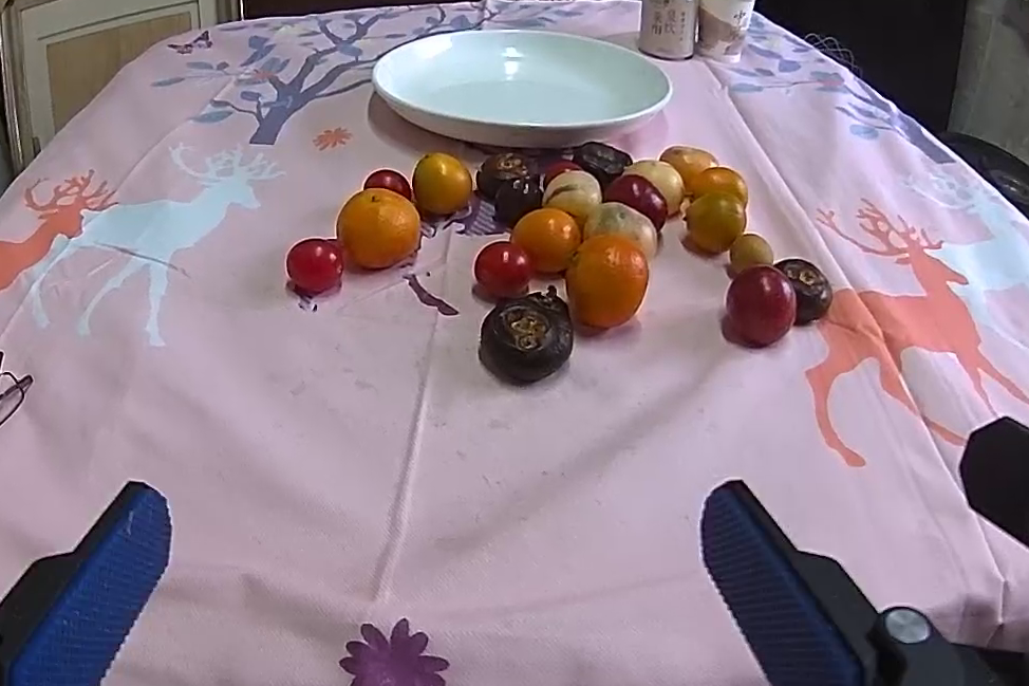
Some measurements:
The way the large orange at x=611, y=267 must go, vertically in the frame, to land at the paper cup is up.
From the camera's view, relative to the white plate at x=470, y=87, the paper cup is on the right.
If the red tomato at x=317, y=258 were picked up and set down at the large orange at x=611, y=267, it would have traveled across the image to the right.
